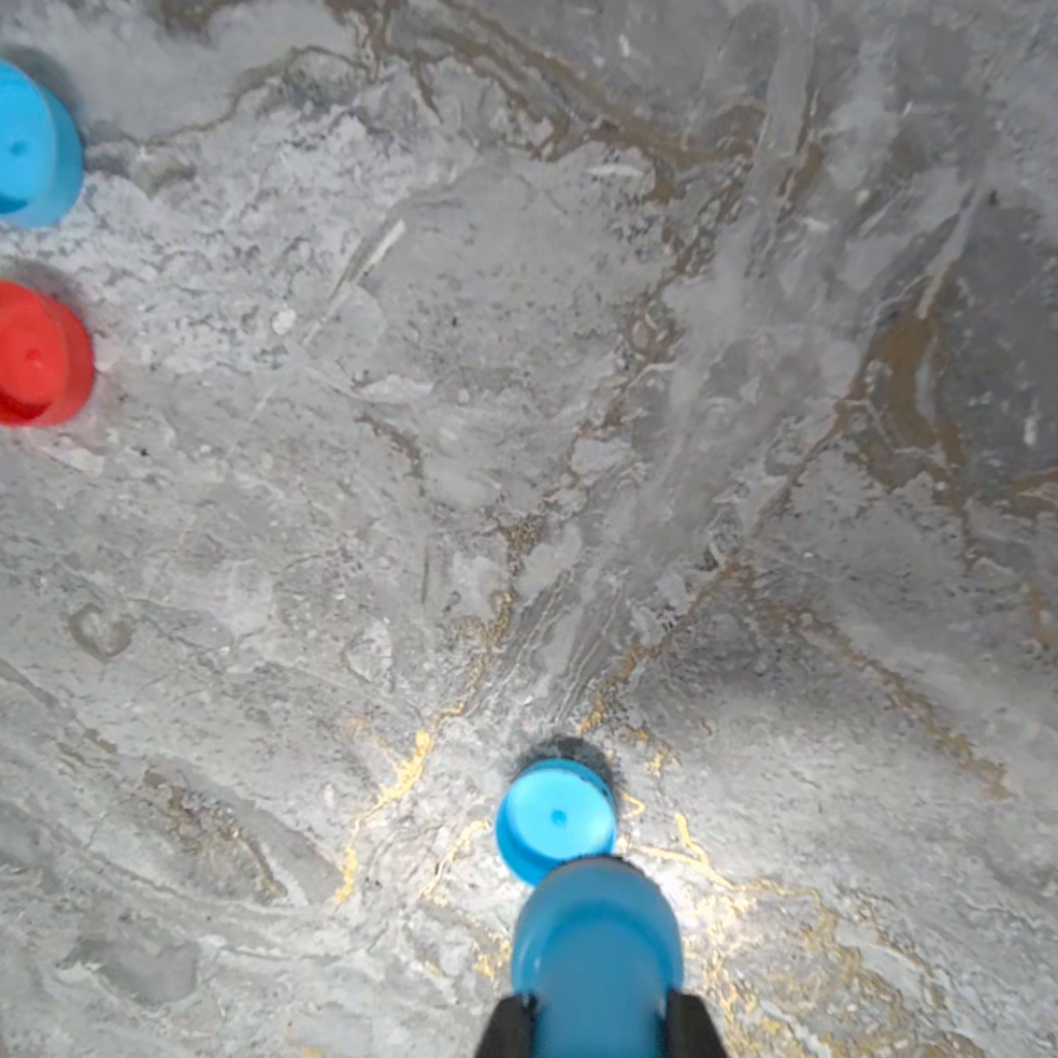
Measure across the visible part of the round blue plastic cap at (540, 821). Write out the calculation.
Real size ≈ 2.7 cm
Endpoints: (495, 841), (610, 792)
Size in the image = √((610 - 495)² + (841 - 792)²) = 125 px
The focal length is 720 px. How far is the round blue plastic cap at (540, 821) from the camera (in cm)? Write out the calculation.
Depth = focal length × real size / size in the image = 720 × 2.7 / 125 = 15.6 cm
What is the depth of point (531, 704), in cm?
15.7
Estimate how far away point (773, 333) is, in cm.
14.1
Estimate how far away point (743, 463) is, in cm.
14.5
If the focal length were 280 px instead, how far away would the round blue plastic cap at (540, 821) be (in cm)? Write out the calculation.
Depth = focal length × real size / size in the image = 280 × 2.7 / 125 = 6.0 cm
